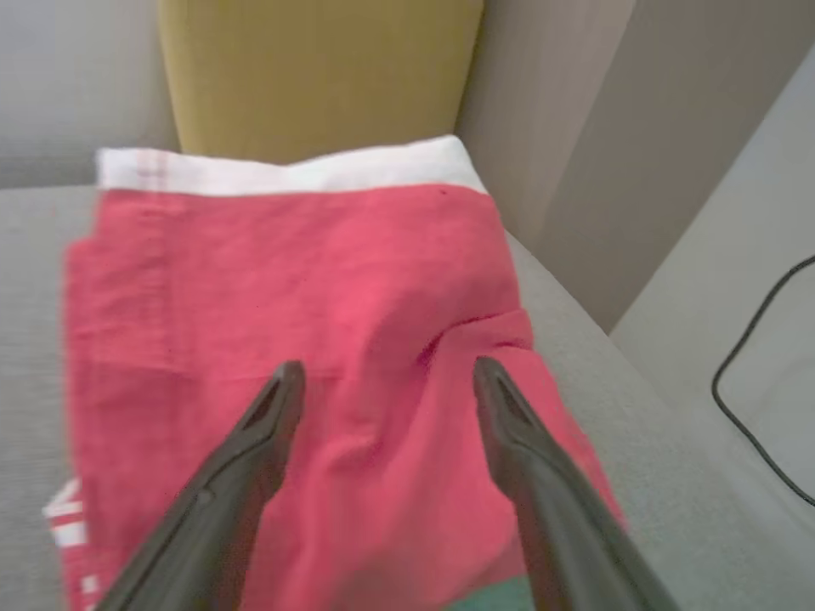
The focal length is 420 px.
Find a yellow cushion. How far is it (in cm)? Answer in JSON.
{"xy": [308, 78], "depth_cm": 38.7}
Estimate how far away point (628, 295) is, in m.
0.580
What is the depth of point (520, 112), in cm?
41.2
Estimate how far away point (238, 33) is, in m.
0.350
